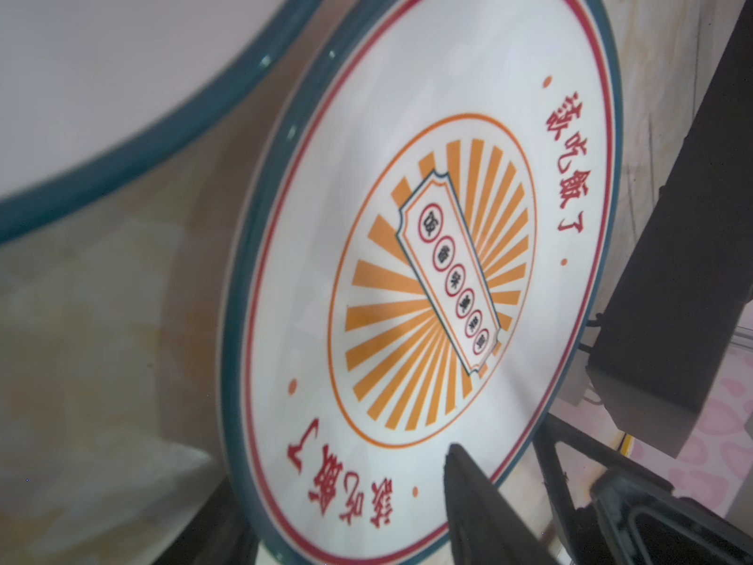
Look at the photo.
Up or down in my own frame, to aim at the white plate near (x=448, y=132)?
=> up
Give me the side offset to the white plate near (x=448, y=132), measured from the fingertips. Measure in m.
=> right 0.031 m
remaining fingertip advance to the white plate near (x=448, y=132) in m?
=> about 0.047 m
